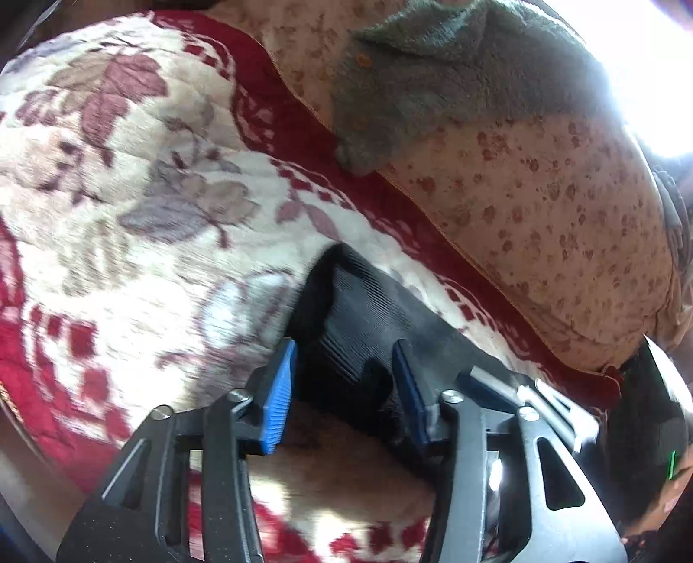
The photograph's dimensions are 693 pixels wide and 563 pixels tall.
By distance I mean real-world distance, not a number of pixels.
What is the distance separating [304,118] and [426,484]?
1.549 ft

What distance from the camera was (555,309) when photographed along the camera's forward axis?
42.1 centimetres

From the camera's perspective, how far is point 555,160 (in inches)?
13.53

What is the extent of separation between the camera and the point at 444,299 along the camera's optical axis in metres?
0.31

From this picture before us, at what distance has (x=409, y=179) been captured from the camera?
391 millimetres

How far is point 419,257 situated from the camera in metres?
0.34

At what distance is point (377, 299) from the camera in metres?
0.17

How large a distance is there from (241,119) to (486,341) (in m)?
0.44

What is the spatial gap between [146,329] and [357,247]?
0.21 meters

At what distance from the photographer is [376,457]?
0.523 ft

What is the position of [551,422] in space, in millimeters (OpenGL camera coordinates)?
(138, -92, -118)

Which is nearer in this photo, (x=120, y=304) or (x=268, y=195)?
(x=120, y=304)

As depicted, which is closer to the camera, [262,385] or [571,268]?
[262,385]

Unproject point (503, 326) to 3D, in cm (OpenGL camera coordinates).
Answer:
(26.0, -7.1, -37.2)

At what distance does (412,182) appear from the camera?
1.286 feet

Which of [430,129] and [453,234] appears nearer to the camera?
[430,129]

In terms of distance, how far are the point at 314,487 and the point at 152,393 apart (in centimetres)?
11.4
